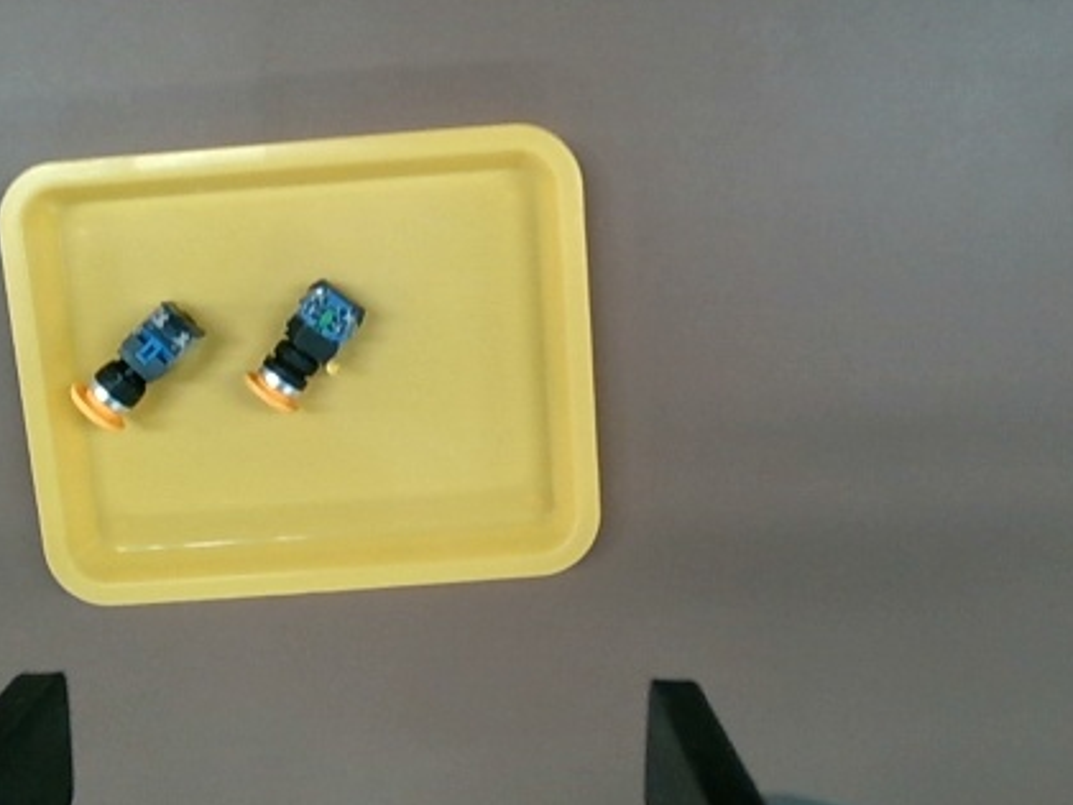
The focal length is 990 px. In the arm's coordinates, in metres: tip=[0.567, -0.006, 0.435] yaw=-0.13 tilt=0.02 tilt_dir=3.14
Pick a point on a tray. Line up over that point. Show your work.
Tray: pixel (456, 471)
Where the gripper would land: (427, 356)
Error right in the picture ~ 0.017 m
Error up in the picture ~ -0.072 m
Picture right, in the arm's axes = (cos(yaw), sin(yaw)) = (cos(-0.13), sin(-0.13)) = (0.992, -0.130)
Picture up, in the arm's axes = (-sin(yaw), cos(yaw)) = (0.130, 0.992)
Move = error right * picture right + error up * picture up = 0.017 * (0.992, -0.130) + (-0.072) * (0.130, 0.992) = (0.008, -0.074) m
Target = tip + move = (0.567, -0.006) + (0.008, -0.074) = (0.575, -0.080) m
Length of the move = sqrt(0.008**2 + (-0.074)**2) = 0.074 m
Lined up to begin with (within 0.02 m)? 0.074 >= 0.02, so no
